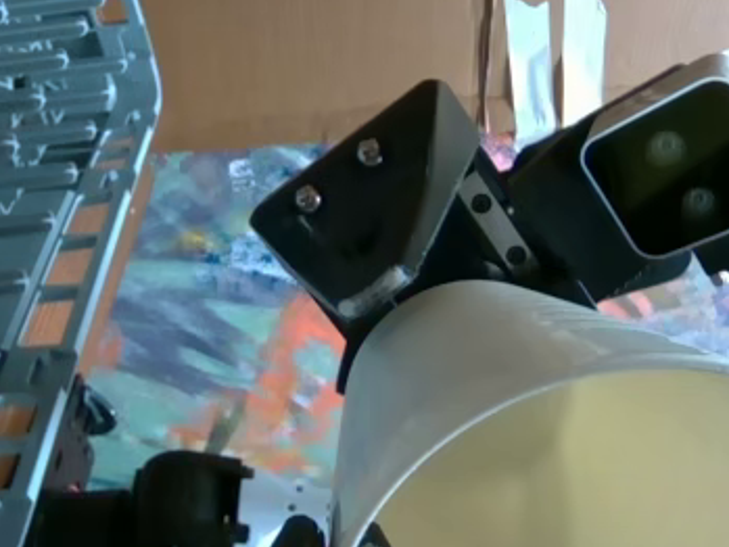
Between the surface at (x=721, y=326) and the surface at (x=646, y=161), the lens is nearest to the surface at (x=646, y=161).
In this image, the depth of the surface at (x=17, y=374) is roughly 377 millimetres.
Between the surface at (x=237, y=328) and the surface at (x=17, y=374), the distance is 753 millimetres.
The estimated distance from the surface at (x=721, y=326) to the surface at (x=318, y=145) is 762 millimetres.
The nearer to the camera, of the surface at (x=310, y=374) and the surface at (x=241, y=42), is the surface at (x=241, y=42).
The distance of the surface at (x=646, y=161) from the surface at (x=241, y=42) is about 712 millimetres.
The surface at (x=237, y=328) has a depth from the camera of 1129 millimetres.
